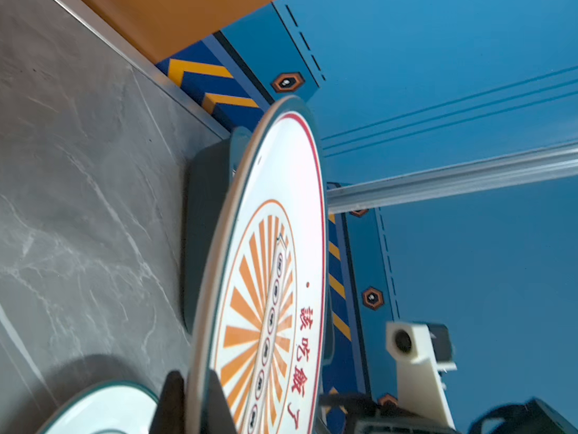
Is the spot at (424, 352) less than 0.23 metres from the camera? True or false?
False.

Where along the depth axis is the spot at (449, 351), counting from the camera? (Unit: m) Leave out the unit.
0.390

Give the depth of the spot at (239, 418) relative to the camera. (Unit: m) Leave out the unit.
0.135

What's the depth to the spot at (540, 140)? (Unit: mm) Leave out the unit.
773

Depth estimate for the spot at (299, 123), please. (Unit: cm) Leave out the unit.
16.2

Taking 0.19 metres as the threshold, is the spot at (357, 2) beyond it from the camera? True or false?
True.

